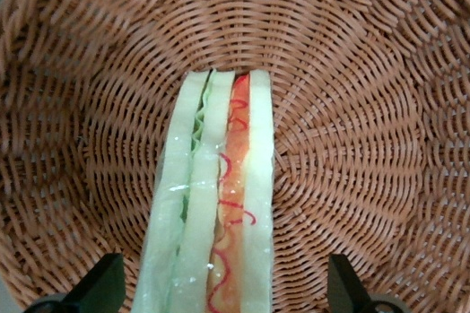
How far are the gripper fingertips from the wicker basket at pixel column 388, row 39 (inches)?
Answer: About 6.2 in.
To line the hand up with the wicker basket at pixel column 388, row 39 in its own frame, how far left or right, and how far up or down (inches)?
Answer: Right: 3.6 in and up: 4.3 in.
